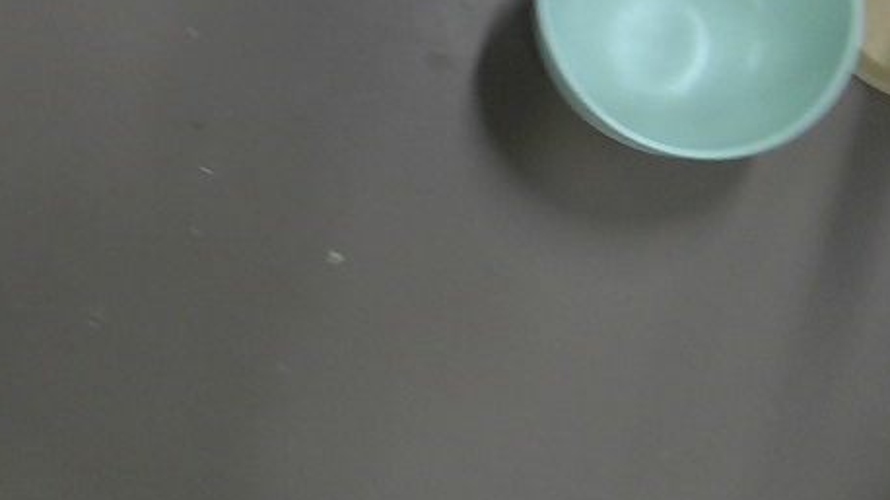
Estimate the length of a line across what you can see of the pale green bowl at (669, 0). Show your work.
True size ~ 13.7 cm
Edge pixels: (535, 0), (861, 0)
Size in pixels = 861 - 535 = 326 px
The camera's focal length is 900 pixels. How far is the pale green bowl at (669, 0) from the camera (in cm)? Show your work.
Depth = focal length * true size / size in pixels = 900 * 13.7 / 326 = 37.8 cm
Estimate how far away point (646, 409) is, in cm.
39.6
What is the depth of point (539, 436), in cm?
39.2
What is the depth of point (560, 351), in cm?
39.7
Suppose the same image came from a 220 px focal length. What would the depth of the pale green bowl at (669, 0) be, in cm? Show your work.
Depth = focal length * true size / size in pixels = 220 * 13.7 / 326 = 9.2 cm
